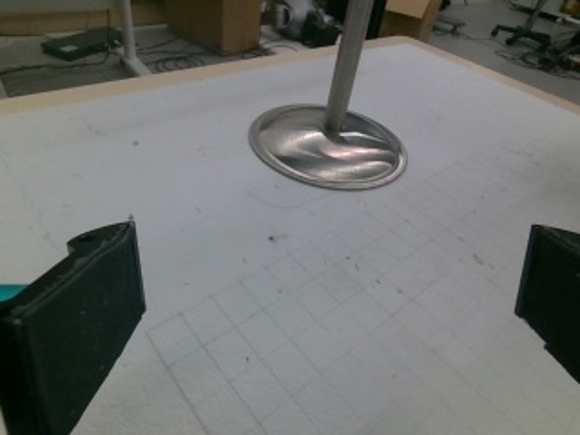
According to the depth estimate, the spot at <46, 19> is 2059 mm from the camera.
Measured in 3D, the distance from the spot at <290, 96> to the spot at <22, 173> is 272 mm.
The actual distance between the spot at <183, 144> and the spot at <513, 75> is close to 2861 mm.
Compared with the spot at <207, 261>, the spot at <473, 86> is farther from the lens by 301 mm.
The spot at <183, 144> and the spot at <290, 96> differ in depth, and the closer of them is the spot at <183, 144>.
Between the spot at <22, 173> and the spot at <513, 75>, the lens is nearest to the spot at <22, 173>.
